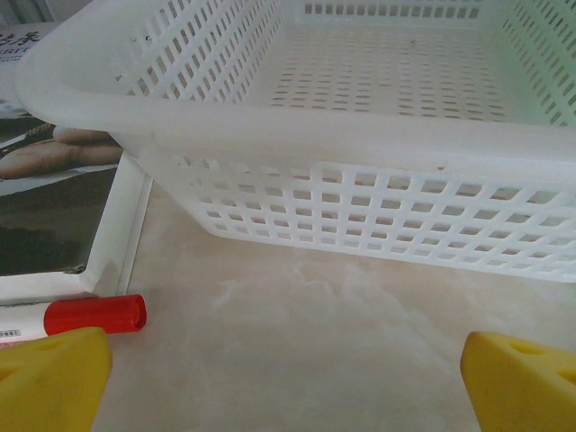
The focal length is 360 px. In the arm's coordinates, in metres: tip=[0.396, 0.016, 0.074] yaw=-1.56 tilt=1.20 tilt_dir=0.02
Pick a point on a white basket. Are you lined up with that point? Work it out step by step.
White basket: at (338, 141)
Going straight down, the gripper lands at: (286, 411)
Offset right in the picture ≈ 0.012 m
Offset up in the picture ≈ 0.029 m
Picture right, in the arm's axes = (cos(yaw), sin(yaw)) = (cos(-1.56), sin(-1.56)) = (0.011, -1.000)
Picture up, in the arm's axes = (-sin(yaw), cos(yaw)) = (1.000, 0.011)
Move = offset right * picture right + offset up * picture up = 0.012 * (0.011, -1.000) + 0.029 * (1.000, 0.011) = (0.029, -0.012) m
Target = tip + move = (0.396, 0.016) + (0.029, -0.012) = (0.425, 0.004) m
Distance to move = sqrt(0.029^2 + (-0.012)^2) = 0.031 m
Lined up (within 0.02 m)? 0.031 >= 0.02, so no
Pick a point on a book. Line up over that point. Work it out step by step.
Book: at (75, 193)
Going straight down, the gripper lands at: (286, 411)
Offset right in the picture ≈ -0.100 m
Offset up in the picture ≈ 0.082 m
Picture right, in the arm's axes = (cos(yaw), sin(yaw)) = (cos(-1.56), sin(-1.56)) = (0.011, -1.000)
Picture up, in the arm's axes = (-sin(yaw), cos(yaw)) = (1.000, 0.011)
Move = offset right * picture right + offset up * picture up = -0.100 * (0.011, -1.000) + 0.082 * (1.000, 0.011) = (0.081, 0.101) m
Target = tip + move = (0.396, 0.016) + (0.081, 0.101) = (0.477, 0.117) m
Distance to move = sqrt(0.081^2 + 0.101^2) = 0.129 m
Lined up already (within 0.02 m)? 0.129 >= 0.02, so no
